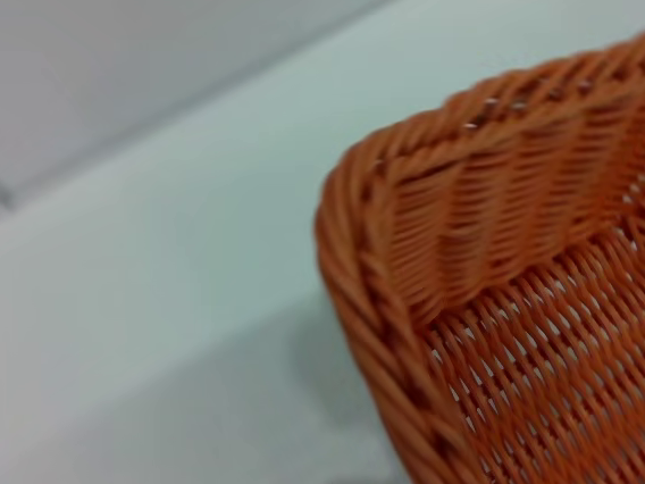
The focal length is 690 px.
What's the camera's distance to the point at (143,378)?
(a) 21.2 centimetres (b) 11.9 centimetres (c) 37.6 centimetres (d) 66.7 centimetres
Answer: (c) 37.6 centimetres
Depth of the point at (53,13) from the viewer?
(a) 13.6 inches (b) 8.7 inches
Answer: (a) 13.6 inches
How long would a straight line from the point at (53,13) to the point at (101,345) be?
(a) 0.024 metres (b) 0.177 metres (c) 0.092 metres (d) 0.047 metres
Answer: (b) 0.177 metres
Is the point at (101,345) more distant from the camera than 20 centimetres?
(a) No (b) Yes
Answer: (b) Yes
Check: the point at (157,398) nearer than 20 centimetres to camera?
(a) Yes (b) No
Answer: (b) No
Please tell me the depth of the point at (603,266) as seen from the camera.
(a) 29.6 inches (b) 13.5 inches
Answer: (b) 13.5 inches
